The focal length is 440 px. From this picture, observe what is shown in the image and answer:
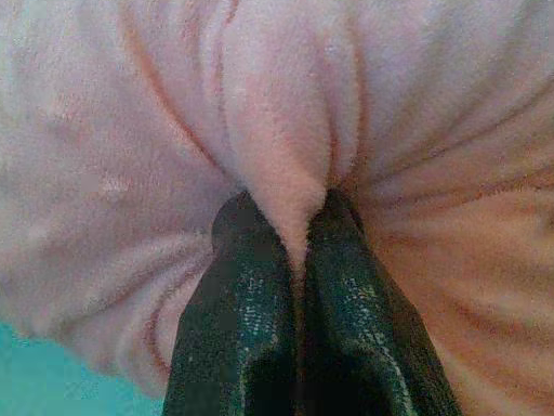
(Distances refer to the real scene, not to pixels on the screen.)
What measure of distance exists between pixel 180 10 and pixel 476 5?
0.181 ft

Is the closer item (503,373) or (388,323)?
(388,323)

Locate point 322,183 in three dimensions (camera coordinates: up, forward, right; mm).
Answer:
(5, 83, 9)

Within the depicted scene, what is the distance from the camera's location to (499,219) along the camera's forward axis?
100mm

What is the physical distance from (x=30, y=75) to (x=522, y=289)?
12.0 cm

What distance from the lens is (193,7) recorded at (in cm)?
8.5

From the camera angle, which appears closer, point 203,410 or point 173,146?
point 203,410

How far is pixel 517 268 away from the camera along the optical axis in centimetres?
10.1

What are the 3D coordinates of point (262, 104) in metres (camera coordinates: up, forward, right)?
(0.018, 0.075, -0.003)

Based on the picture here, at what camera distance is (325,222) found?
0.258 ft

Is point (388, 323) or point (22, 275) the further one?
point (22, 275)

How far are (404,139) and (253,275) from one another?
43mm

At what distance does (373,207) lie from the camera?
0.106m

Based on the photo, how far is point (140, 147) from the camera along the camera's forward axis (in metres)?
0.093

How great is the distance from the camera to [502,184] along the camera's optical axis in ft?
0.324

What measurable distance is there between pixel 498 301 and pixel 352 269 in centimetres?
5.2

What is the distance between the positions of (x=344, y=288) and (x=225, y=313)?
17 millimetres

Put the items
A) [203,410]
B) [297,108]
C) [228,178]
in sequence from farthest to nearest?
1. [228,178]
2. [297,108]
3. [203,410]

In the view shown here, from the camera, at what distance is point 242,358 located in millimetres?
57

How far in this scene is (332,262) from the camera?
6.8 cm

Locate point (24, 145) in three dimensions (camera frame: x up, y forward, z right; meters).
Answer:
(0.015, 0.101, -0.060)

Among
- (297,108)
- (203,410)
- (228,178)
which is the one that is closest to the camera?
(203,410)

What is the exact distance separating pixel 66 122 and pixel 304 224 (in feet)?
0.188
